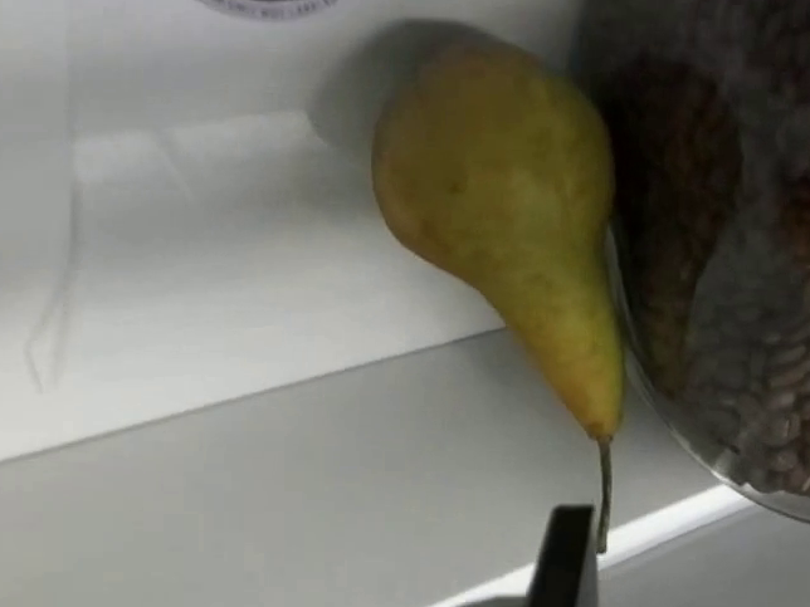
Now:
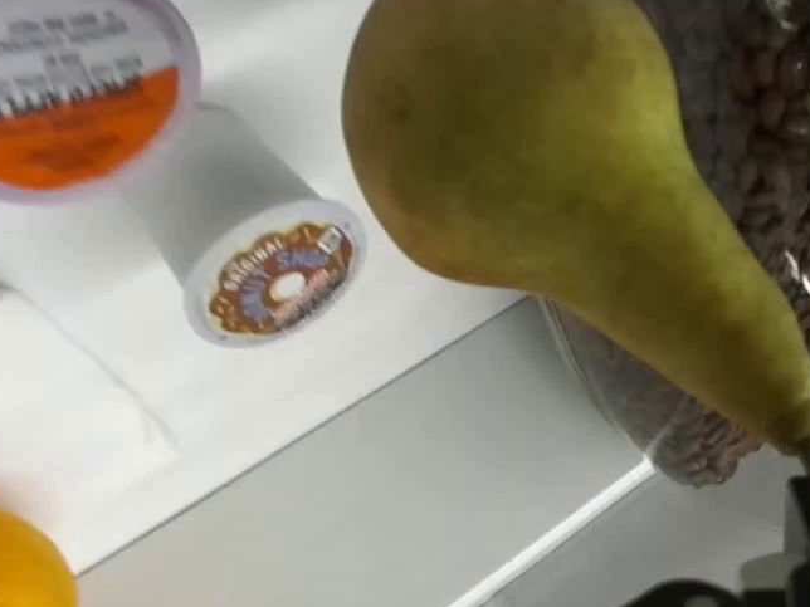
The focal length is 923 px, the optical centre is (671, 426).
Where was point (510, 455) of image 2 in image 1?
[536, 453]
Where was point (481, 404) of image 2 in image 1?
[510, 395]
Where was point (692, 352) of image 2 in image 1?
moved
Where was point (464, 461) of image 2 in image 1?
[476, 450]
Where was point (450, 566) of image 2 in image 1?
[430, 563]
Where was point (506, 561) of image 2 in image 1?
[507, 571]
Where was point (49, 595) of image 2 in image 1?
out of view
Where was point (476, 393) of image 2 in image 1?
[506, 384]
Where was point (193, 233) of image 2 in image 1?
out of view
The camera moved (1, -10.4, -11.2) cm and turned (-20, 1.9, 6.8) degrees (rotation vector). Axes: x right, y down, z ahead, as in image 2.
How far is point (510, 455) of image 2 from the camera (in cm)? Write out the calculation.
Same point in image 1: (536, 453)
Lens distortion: small
With the camera's turn undone = (536, 453) rotated by (20, -1.9, -6.8) degrees = (481, 139)
Shift in y = 139 - 455 = -316 px
Pixels from centre = 139 - 426 = -287 px
Depth = (focal length * move down - pixels from centre * move ahead) / shift = (923 * (-10.4) - (-287) * (-11.2)) / (-316) = (-9599.2 - 3214.4) / (-316) = -12813.6 / (-316) = 40.5 cm
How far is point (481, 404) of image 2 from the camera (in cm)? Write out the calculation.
Same point in image 1: (510, 395)
Lens distortion: small
With the camera's turn undone = (510, 395) rotated by (20, -1.9, -6.8) degrees = (442, 78)
Shift in y = 78 - 404 = -326 px
Pixels from centre = 78 - 426 = -348 px
Depth = (focal length * move down - pixels from centre * move ahead) / shift = (923 * (-10.4) - (-348) * (-11.2)) / (-326) = (-9599.2 - 3897.6) / (-326) = -13496.8 / (-326) = 41.4 cm
